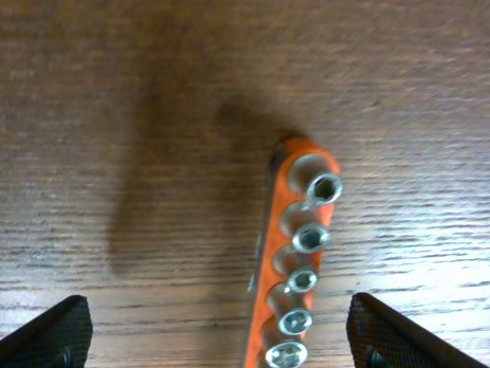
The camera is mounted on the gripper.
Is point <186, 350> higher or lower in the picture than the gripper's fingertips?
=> In the picture, point <186, 350> appears lower than the gripper's fingertips.
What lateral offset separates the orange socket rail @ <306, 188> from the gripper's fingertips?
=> 0.020 meters to the right, roughly.
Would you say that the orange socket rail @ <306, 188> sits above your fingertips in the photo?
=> Yes.
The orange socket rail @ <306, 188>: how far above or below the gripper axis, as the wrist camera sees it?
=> Roughly 0.038 meters up.
